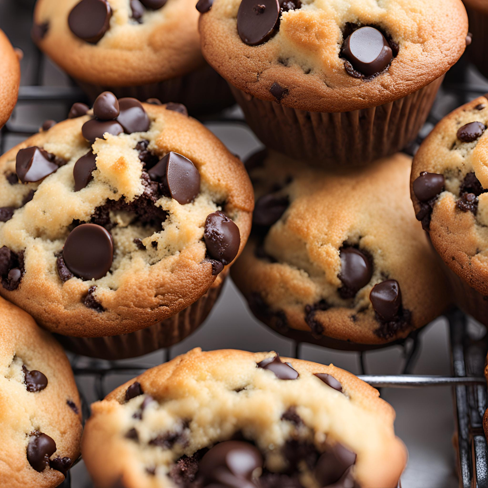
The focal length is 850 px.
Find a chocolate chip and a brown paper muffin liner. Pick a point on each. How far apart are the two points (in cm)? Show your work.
Chocolate chip: pixel (89, 251), depth ≈ 22.7 cm
Brown paper muffin liner: pixel (339, 129), depth ≈ 24.5 cm
Offset across the image ≈ 7.7 cm
Depth offset = 24.5 − 22.7 = 1.8 cm
Total distance = √(offset across the image² + depth offset²) = √(7.7² + 1.8²) = 7.9 cm
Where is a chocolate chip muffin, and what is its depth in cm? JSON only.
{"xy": [337, 254], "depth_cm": 24.6}
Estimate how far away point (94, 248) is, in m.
0.227
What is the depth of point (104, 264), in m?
0.228
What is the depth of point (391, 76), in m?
0.229
